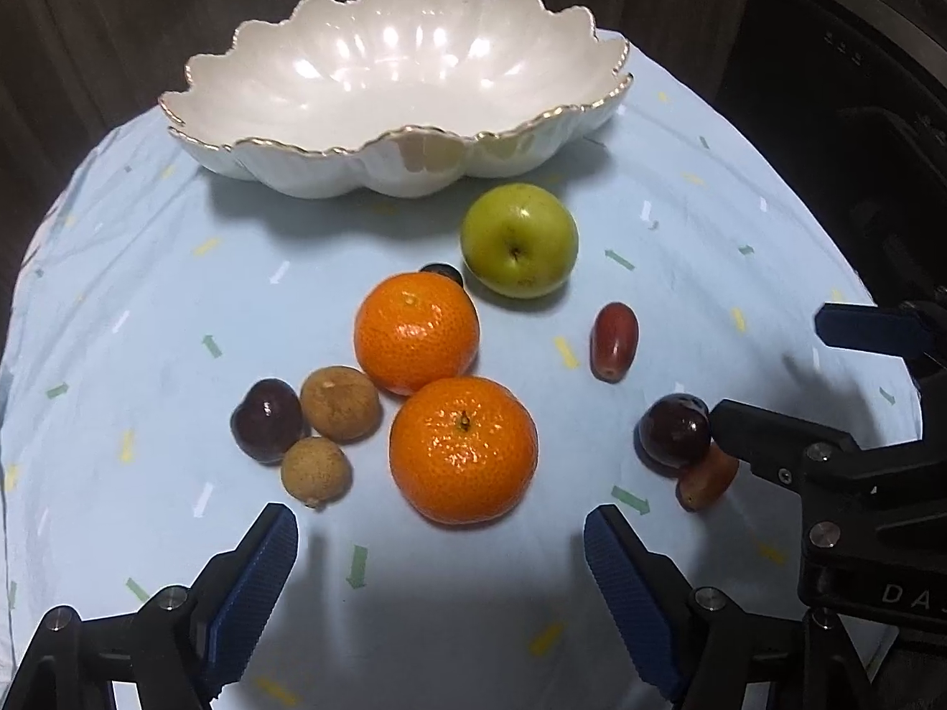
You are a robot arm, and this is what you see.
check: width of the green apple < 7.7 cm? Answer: yes
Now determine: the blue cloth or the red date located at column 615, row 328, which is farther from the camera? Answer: the red date
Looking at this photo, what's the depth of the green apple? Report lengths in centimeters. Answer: 15.6 cm
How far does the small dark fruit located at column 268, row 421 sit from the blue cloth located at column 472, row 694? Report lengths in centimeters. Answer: 11.5 cm
